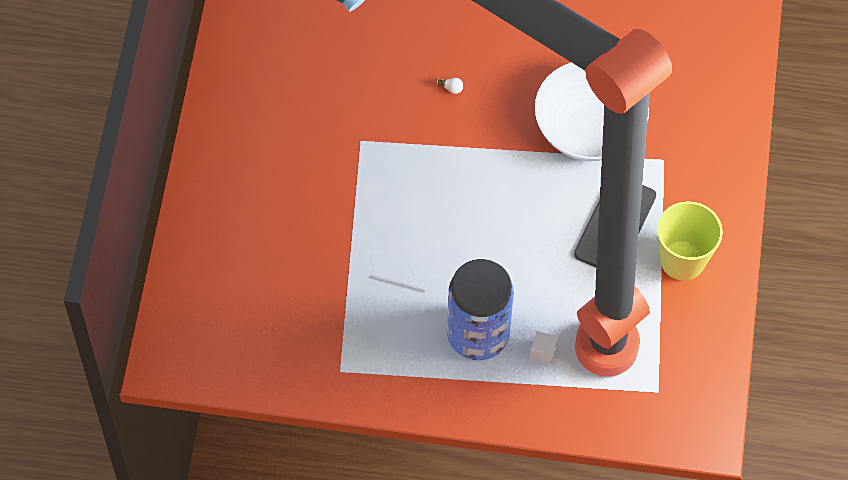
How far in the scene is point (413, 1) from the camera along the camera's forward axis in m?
3.50

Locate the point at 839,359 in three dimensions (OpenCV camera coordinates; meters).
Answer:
(0.734, 0.211, 4.199)

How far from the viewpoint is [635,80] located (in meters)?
2.62

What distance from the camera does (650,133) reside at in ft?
11.18

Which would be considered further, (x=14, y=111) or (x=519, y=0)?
(x=14, y=111)

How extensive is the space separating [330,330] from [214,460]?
2.973 ft

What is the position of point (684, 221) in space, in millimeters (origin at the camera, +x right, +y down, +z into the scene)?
(360, -26, 3287)

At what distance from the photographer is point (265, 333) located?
326.2 centimetres

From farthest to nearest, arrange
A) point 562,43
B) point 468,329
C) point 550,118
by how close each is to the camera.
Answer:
point 550,118 → point 468,329 → point 562,43

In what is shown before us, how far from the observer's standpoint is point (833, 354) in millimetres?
4203

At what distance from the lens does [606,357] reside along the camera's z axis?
10.538ft

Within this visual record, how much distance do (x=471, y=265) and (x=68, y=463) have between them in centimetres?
122.2

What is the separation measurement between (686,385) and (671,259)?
173 millimetres

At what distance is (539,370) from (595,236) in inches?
8.55

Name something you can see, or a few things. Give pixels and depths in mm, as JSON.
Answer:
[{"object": "cup", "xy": [687, 239], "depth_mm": 3321}, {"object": "block", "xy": [543, 347], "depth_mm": 3223}]

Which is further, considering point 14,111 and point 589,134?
point 14,111

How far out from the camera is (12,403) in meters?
4.15

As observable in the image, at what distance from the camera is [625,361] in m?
3.21
